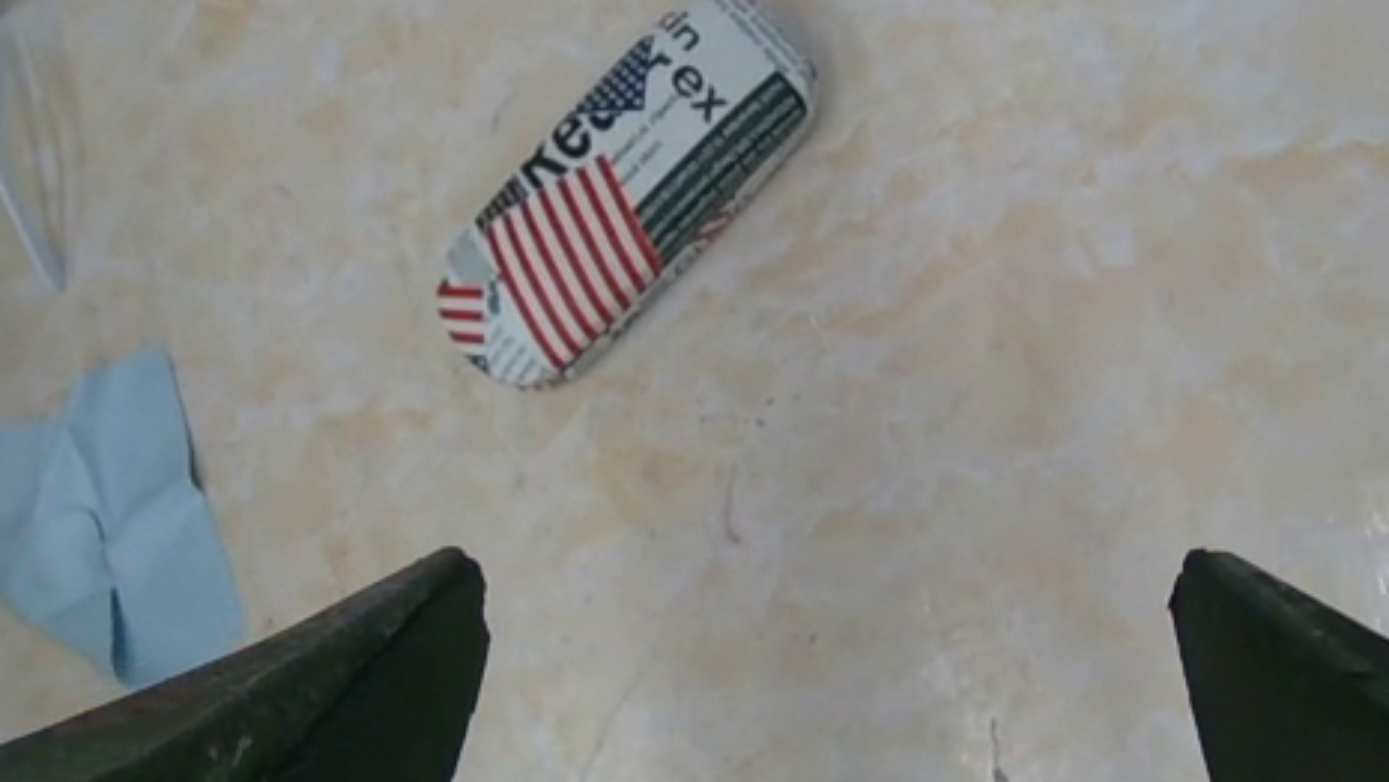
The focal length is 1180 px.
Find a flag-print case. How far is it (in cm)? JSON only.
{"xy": [703, 105], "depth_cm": 38.8}
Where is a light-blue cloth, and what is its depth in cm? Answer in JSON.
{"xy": [94, 538], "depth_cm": 47.4}
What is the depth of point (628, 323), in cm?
42.1
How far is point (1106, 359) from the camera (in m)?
0.377
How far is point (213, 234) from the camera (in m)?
0.483
